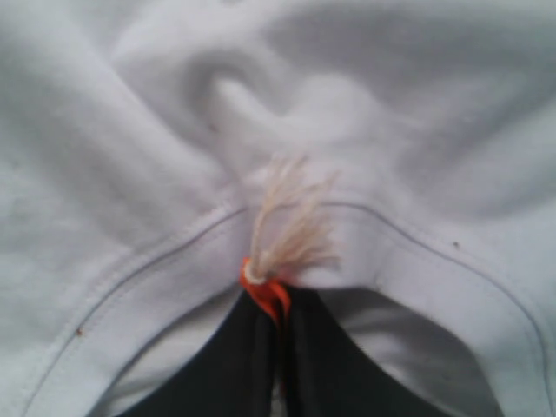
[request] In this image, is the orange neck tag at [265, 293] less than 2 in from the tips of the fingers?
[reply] Yep
